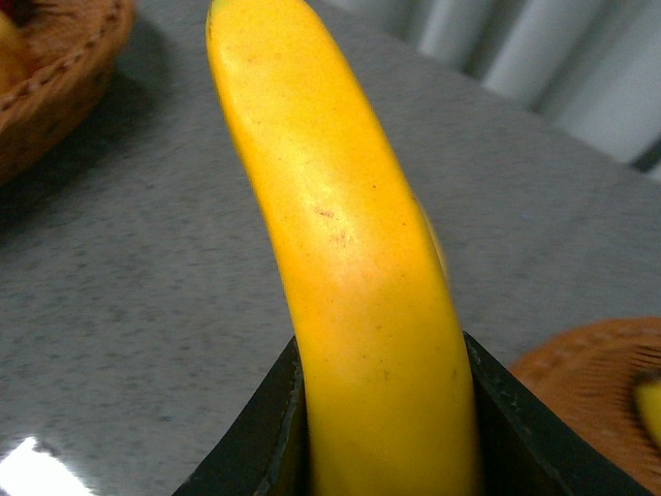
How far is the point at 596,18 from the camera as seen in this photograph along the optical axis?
324 millimetres

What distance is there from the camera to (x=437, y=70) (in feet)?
1.27

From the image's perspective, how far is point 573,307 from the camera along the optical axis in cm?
26.6

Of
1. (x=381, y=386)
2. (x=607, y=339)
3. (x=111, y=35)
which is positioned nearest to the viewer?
(x=381, y=386)

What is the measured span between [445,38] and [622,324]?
323 mm

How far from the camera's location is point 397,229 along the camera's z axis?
0.08 m

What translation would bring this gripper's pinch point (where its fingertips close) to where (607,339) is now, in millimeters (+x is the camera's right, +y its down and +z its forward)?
(120, 17, 87)

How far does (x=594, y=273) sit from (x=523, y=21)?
0.749 ft

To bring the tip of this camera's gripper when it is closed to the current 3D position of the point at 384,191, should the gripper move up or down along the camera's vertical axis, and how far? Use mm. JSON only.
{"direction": "up", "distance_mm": 34}

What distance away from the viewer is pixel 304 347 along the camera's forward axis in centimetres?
7.7

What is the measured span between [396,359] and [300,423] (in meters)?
0.02

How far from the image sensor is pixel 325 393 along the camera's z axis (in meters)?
0.07

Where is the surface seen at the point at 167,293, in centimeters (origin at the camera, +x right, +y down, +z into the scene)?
(-9.6, 2.4, 24.0)

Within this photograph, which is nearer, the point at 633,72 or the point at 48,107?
the point at 48,107

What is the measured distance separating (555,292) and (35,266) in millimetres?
324

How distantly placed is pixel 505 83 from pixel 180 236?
1.086ft

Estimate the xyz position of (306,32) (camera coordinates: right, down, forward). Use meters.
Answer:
(-0.006, -0.049, 0.091)

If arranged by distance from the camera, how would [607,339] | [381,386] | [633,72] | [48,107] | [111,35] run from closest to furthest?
[381,386] → [607,339] → [48,107] → [111,35] → [633,72]

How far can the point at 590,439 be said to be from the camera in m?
0.21

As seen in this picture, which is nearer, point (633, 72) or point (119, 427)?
point (119, 427)

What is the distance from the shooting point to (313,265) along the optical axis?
0.249 feet

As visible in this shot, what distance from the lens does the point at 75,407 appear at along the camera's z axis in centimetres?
20.4

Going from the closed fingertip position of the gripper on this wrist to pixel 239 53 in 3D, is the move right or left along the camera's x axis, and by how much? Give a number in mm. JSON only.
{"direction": "left", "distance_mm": 28}

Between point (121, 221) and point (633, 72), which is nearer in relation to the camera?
point (121, 221)

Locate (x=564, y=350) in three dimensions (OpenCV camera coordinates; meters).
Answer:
(0.104, 0.044, 0.182)

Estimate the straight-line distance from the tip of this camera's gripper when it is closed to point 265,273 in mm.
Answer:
162

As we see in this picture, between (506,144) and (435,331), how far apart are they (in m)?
0.32
